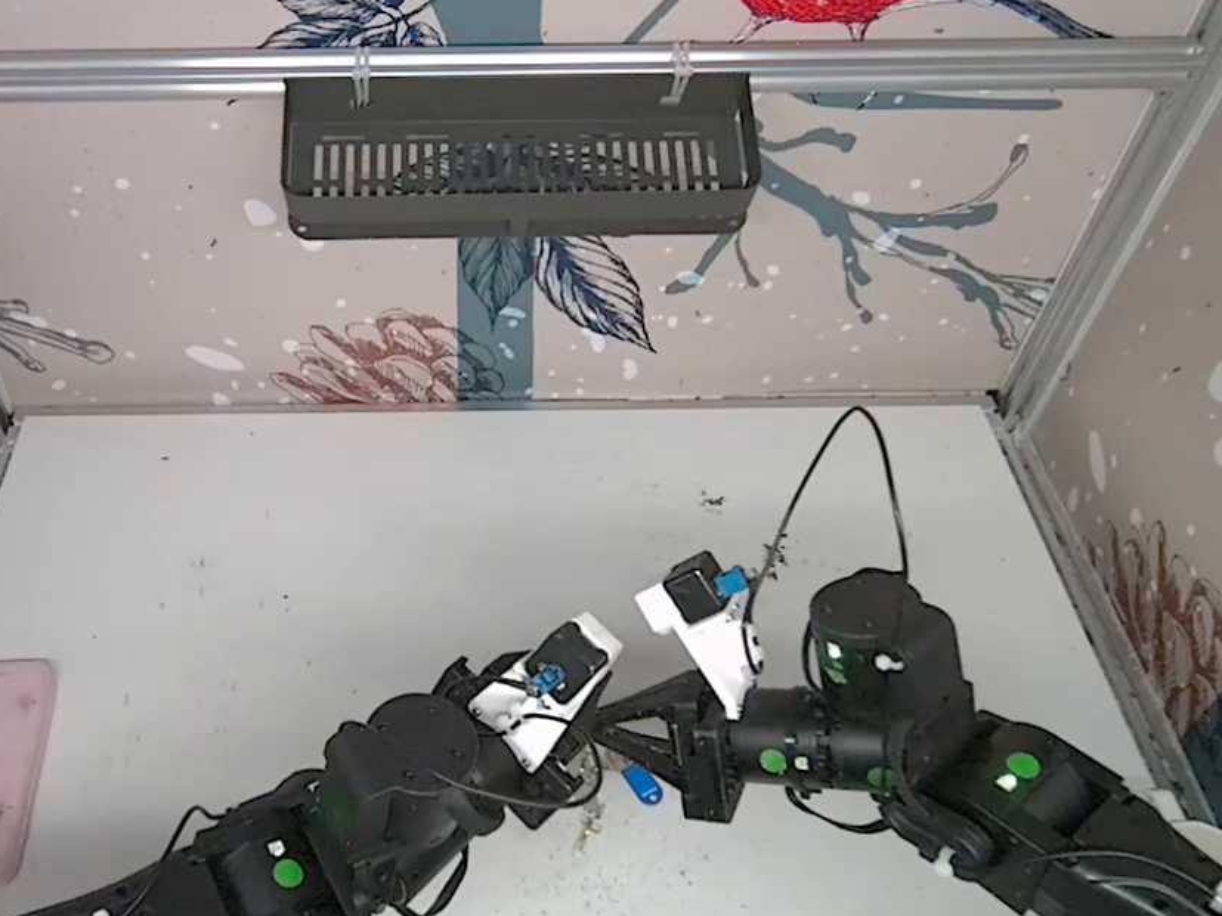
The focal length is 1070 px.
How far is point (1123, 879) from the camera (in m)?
0.491
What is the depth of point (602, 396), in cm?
128.7
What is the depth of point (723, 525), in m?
1.140
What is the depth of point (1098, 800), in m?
0.524
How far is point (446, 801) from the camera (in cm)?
51.5
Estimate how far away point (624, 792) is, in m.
0.941
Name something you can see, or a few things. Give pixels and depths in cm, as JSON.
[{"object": "dark grey hanging shelf basket", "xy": [364, 158], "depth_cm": 97.3}]
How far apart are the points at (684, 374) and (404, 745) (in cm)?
85.1
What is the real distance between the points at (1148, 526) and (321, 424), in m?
0.871
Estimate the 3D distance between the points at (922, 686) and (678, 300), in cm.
71.9
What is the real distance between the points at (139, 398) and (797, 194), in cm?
78.4
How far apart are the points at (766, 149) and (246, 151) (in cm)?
50.9
